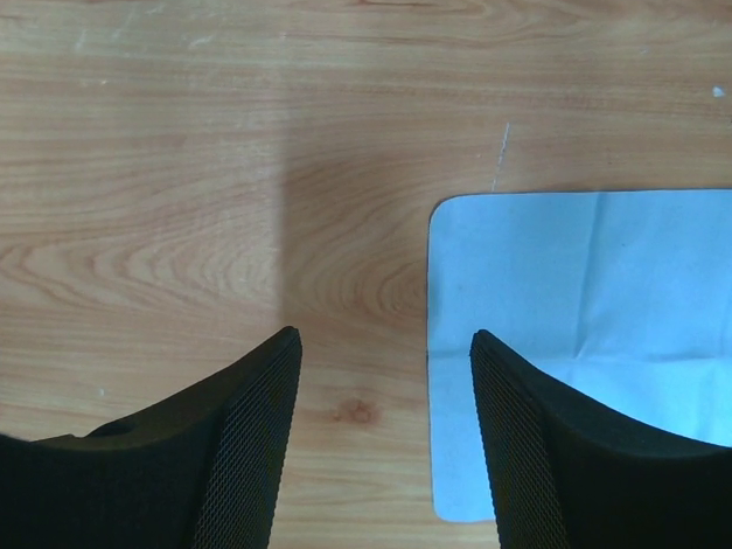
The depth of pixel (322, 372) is 18.5 cm.
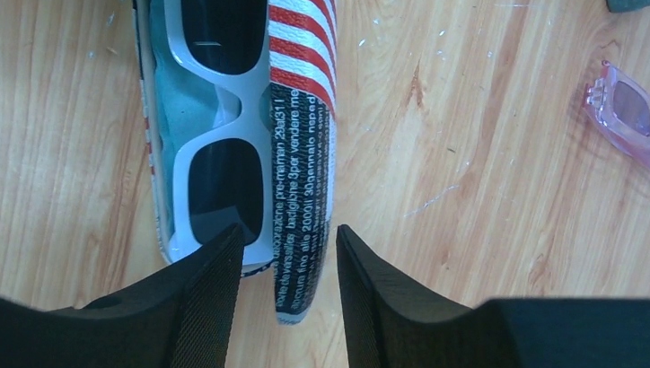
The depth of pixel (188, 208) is 14.6 cm.
